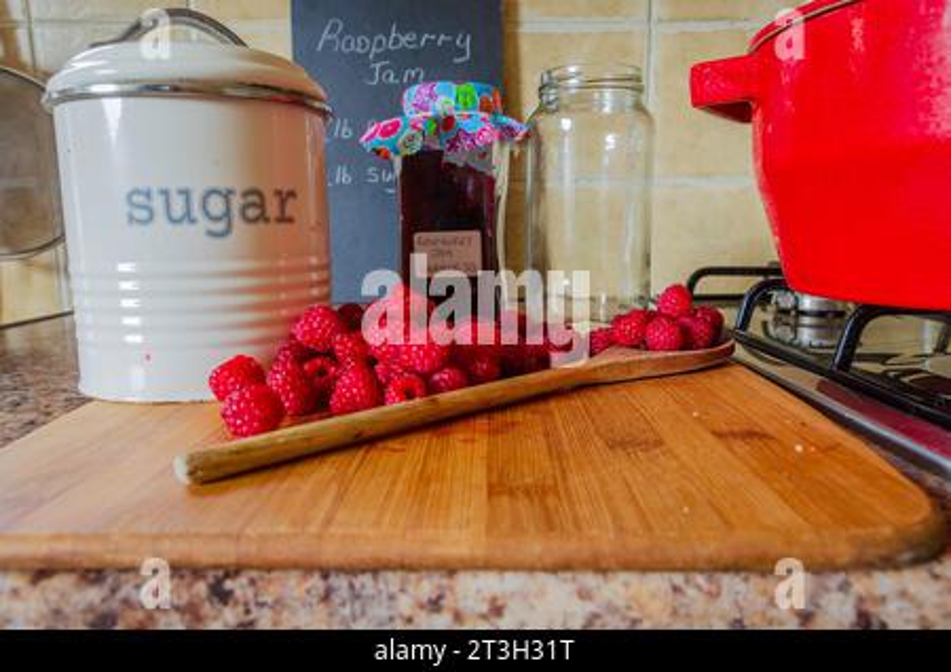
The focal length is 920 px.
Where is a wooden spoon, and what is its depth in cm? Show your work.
Pixel: (432, 413)
Opposite edges: (174, 468), (732, 341)
Apparent span = √((732 - 174)² + (468 - 341)²) = 572 px
Actual span ≈ 23.1 cm
Depth = focal length · actual span / apparent span = 920 · 23.1 / 572 = 37.2 cm
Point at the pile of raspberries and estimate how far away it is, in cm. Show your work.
Pixel: (419, 358)
Opposite edges: (212, 383), (719, 315)
Apparent span = √((719 - 212)² + (383 - 315)²) = 512 px
Actual span ≈ 24.1 cm
Depth = focal length · actual span / apparent span = 920 · 24.1 / 512 = 43.3 cm
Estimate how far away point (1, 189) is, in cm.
71.0
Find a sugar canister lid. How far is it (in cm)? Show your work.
Pixel: (182, 68)
Opposite edges: (66, 64), (324, 91)
Apparent span = √((324 - 66)² + (91 - 64)²) = 259 px
Actual span ≈ 11.4 cm
Depth = focal length · actual span / apparent span = 920 · 11.4 / 259 = 40.5 cm
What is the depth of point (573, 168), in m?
0.743
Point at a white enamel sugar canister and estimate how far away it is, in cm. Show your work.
Pixel: (187, 206)
Opposite edges: (174, 400), (199, 15)
Apparent span = √((199 - 174)² + (400 - 15)²) = 386 px
Actual span ≈ 17.7 cm
Depth = focal length · actual span / apparent span = 920 · 17.7 / 386 = 42.2 cm
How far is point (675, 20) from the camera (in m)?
0.747
